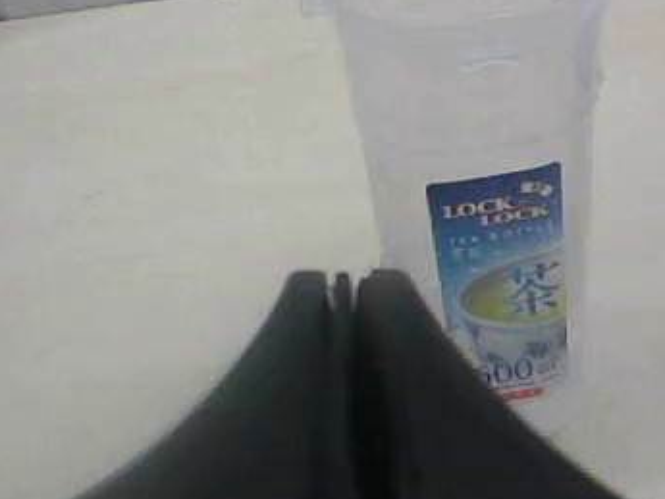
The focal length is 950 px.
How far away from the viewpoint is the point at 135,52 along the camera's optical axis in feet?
1.984

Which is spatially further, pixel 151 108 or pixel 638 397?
pixel 151 108

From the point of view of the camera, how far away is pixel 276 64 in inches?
22.41

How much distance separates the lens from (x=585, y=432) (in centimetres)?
33.4

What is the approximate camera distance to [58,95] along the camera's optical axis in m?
0.572

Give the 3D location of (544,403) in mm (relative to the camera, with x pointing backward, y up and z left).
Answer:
(-329, -52, -72)

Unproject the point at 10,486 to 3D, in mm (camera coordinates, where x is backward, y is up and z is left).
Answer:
(-354, -82, 113)

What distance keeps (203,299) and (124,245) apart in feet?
0.200

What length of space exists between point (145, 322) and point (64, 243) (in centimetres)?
7.8

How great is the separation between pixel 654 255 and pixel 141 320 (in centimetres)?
21.6

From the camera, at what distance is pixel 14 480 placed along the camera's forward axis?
0.356m

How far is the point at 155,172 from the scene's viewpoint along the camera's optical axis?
495 mm

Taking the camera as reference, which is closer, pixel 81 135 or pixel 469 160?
pixel 469 160

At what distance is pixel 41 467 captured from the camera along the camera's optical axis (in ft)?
1.176

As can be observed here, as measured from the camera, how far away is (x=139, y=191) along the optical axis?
1.584ft

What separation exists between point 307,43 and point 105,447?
0.307 m

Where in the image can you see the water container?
(473, 137)

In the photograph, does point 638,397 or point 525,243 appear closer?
point 525,243
